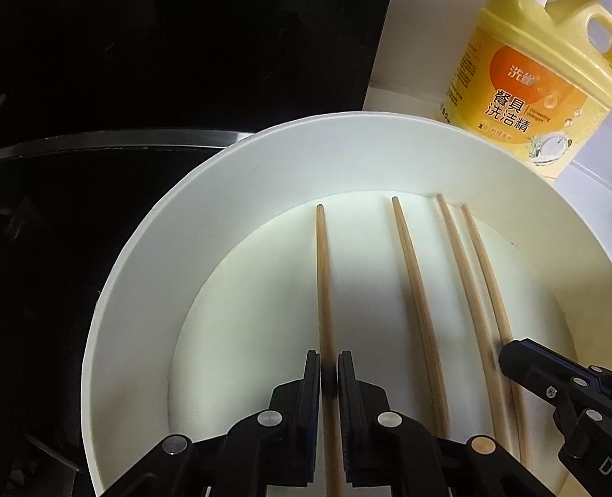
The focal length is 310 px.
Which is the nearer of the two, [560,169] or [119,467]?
[119,467]

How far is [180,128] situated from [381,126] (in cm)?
18.6

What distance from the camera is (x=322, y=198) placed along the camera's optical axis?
0.620 ft

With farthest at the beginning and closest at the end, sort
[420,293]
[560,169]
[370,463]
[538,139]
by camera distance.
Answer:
[560,169]
[538,139]
[420,293]
[370,463]

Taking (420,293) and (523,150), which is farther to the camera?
(523,150)

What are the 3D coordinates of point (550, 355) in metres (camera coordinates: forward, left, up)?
(0.099, -0.111, -0.046)

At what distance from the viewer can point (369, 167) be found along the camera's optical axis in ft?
0.59

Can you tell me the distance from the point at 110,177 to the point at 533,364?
0.33 m

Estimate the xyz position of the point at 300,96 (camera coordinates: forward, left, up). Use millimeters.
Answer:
(213, 6, 117)

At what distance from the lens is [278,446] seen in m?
0.07

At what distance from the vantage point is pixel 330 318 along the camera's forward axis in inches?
5.90

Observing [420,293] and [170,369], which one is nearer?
[170,369]

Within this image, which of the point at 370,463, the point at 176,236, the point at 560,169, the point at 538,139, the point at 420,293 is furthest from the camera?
the point at 560,169

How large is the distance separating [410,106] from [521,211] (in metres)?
0.16

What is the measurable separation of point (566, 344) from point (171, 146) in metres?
0.36

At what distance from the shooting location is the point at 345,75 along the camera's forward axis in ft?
0.63

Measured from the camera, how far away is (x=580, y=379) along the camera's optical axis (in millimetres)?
77

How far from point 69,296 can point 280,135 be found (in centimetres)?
14.9

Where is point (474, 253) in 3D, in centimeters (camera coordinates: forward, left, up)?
(18.0, -11.1, -0.1)

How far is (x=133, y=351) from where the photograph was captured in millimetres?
104

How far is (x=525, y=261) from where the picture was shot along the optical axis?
7.18 inches

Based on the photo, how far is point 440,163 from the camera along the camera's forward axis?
0.587 feet

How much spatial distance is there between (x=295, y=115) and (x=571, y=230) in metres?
0.22
